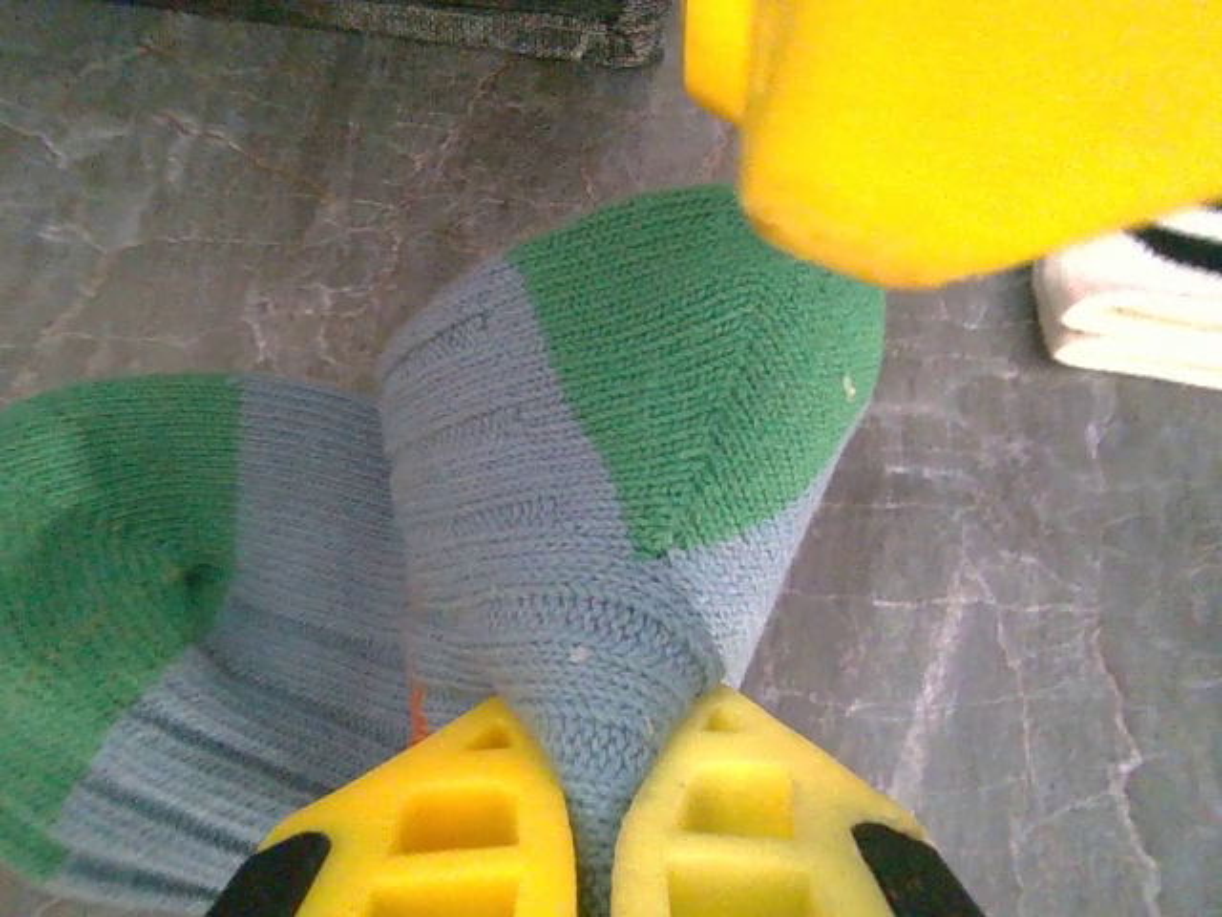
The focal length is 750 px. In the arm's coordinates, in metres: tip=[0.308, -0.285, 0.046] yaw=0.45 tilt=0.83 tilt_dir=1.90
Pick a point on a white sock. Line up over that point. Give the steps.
White sock: at (1137, 316)
Going straight down, the gripper lands at: (588, 742)
Offset right in the image ≈ 0.111 m
Offset up in the image ≈ 0.081 m
Image right, in the arm's axes = (cos(yaw), sin(yaw)) = (cos(0.45), sin(0.45)) = (0.900, 0.435)
Image up, in the arm's axes = (-sin(yaw), cos(yaw)) = (-0.435, 0.900)
Move = offset right × image right + offset up × image up = 0.111 × (0.900, 0.435) + 0.081 × (-0.435, 0.900) = (0.065, 0.121) m
Target = tip + move = (0.308, -0.285) + (0.065, 0.121) = (0.373, -0.164) m
Distance to move = √(0.065² + 0.121²) = 0.137 m
Lined up already (within 0.02 m)? 0.137 ≥ 0.02, so no
